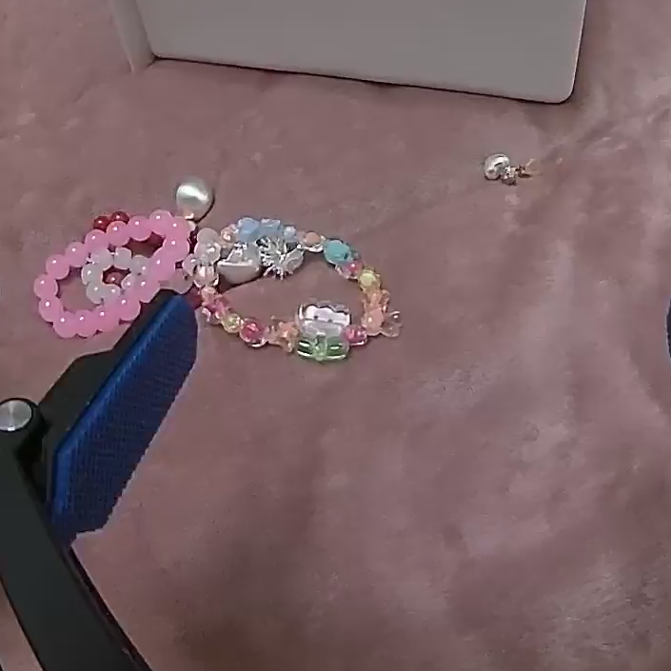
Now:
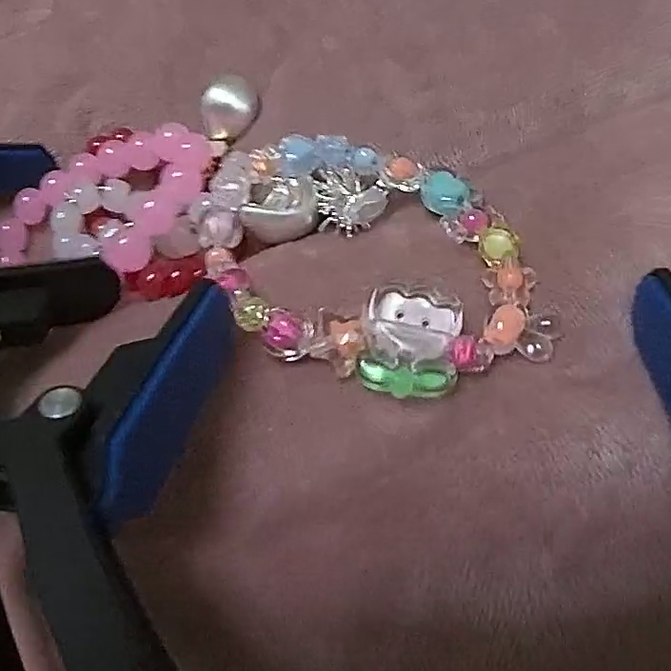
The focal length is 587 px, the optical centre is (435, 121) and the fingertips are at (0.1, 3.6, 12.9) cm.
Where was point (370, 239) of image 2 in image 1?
[295, 280]
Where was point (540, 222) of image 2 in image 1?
[392, 266]
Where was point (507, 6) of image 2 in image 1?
[372, 130]
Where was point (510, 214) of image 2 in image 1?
[374, 262]
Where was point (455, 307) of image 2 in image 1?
[346, 312]
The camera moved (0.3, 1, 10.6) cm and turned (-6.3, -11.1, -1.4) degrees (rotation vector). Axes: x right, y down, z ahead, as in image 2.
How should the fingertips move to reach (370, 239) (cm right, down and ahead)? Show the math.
In image 1: (295, 280)
Lens distortion: too large to triangulate
Estimated depth ≈ 13.8 cm
Right of the camera = (x - centre x) * depth / focal length = (370 - 435) * 13.8 / 587 = -1.5 cm
Down from the camera = (y - centre y) * depth / focal length = (239 - 121) * 13.8 / 587 = 2.8 cm
Offset = (right, down, depth) - fingertips = (-1.5, 2.8, 13.8) - (0.1, 3.6, 12.9) = (-1.6, -0.8, 0.9) cm
Between the fingers? maybe
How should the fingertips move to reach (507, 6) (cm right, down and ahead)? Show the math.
In image 1: (372, 130)
Lens distortion: small
Without the rotation = (372, 130) rotated by (6.3, 11.1, 1.4) degrees = (487, 65)
Shift in y = 65 - 6 = 59 px
Pixels from centre = 65 - 121 = -56 px
Depth = (focal length * move down - pixels from centre * move ahead) / shift = (587 * 1 - (-56) * 10.6) / 59 = (587 - (-593.6)) / 59 = 1180.6 / 59 = 20.0 cm
Right of the camera = (x - centre x) * depth / focal length = (507 - 435) * 20.0 / 587 = 2.5 cm
Down from the camera = (y - centre y) * depth / focal length = (6 - 121) * 20.0 / 587 = -3.9 cm
Offset = (right, down, depth) - fingertips = (2.5, -3.9, 20.0) - (0.1, 3.6, 12.9) = (2.4, -7.5, 7.1) cm
Between the fingers? no
